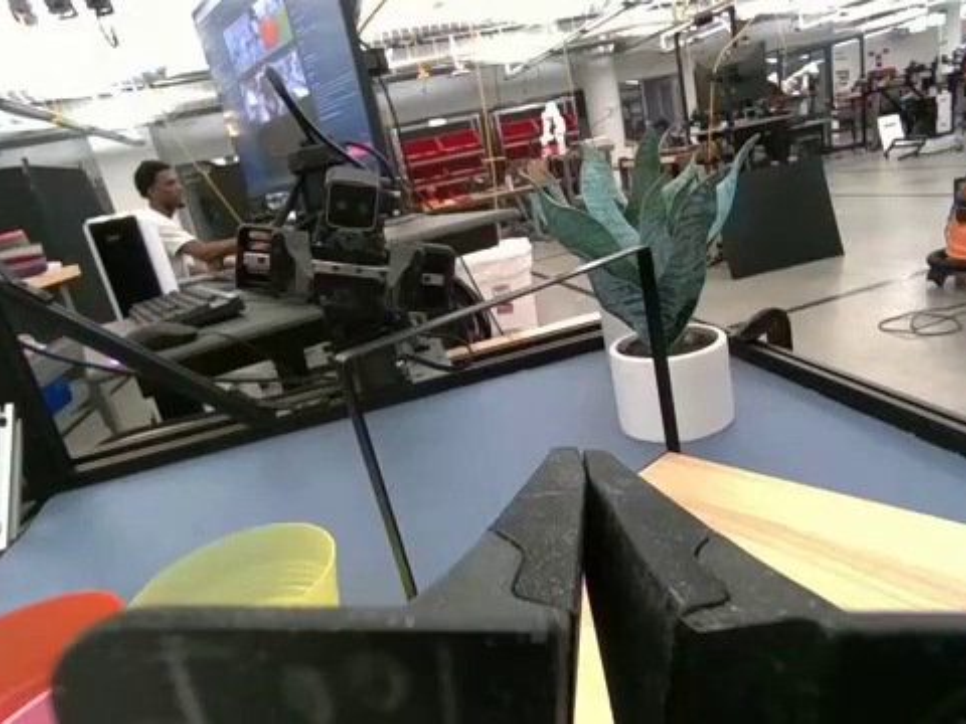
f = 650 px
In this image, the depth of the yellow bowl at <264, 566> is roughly 437 mm.
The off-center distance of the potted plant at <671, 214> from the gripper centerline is 108 mm to the right.
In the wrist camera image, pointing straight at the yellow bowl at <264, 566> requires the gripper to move down.
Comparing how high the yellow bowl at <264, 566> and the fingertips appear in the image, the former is lower.
